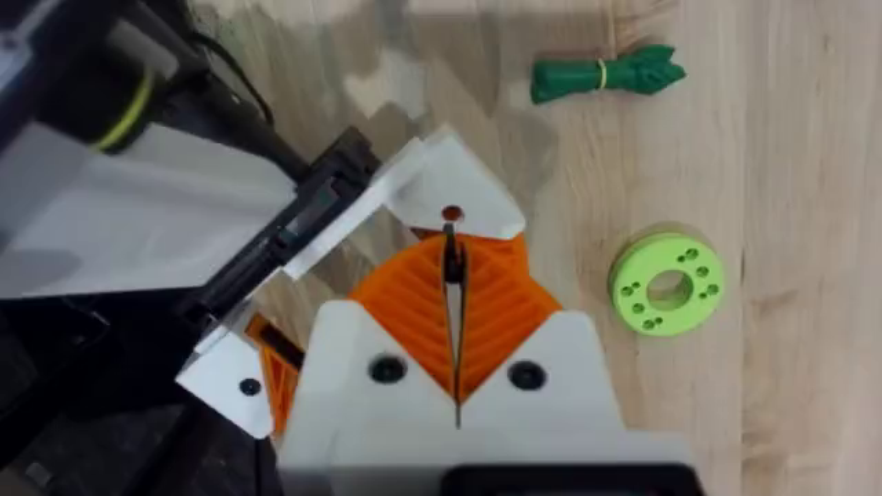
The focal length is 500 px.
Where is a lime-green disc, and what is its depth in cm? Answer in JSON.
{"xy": [666, 312], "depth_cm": 41.2}
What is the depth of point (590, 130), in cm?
37.8
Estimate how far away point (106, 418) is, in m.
1.730
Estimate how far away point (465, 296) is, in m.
0.171
